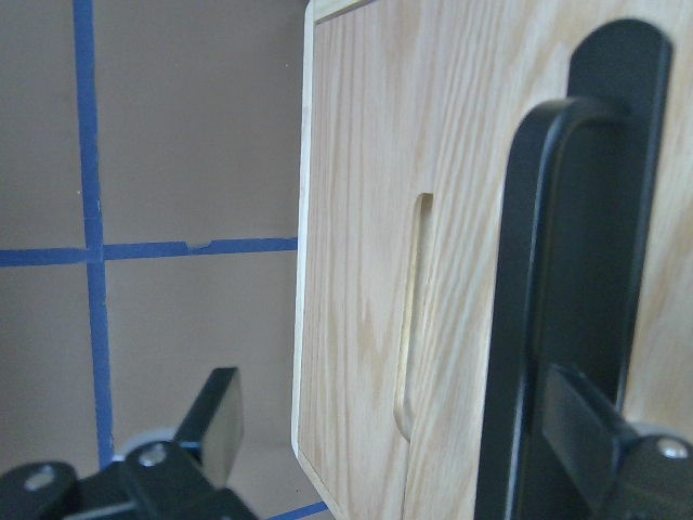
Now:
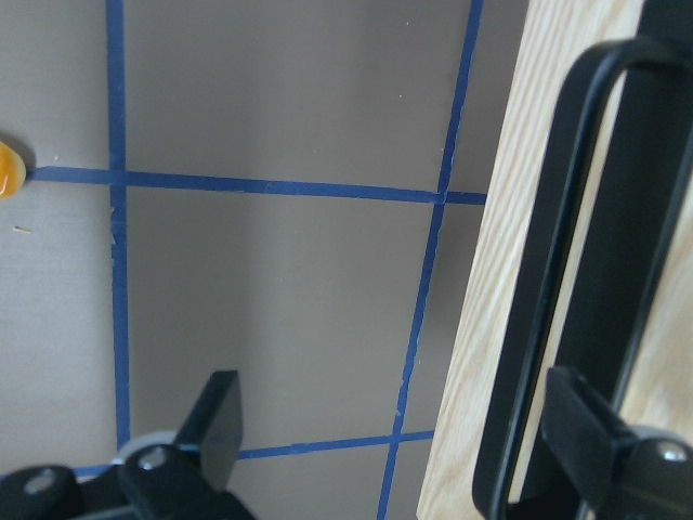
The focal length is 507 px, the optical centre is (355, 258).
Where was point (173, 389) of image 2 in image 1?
out of view
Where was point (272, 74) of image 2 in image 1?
out of view
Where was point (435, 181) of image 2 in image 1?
[80, 234]
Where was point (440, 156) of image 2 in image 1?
[78, 201]
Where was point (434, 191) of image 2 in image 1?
[82, 247]
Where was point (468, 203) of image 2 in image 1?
[138, 256]
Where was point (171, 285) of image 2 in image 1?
out of view
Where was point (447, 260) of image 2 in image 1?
[129, 332]
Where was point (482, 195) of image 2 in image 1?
[160, 245]
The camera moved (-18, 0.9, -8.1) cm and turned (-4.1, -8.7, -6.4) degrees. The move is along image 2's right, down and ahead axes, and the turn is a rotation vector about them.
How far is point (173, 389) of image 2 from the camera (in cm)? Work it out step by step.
Same point in image 1: out of view, so can't triangulate
Depth ≈ 40.2 cm
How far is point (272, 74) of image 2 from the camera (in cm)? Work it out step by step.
Same point in image 1: out of view, so can't triangulate
Depth ≈ 34.3 cm
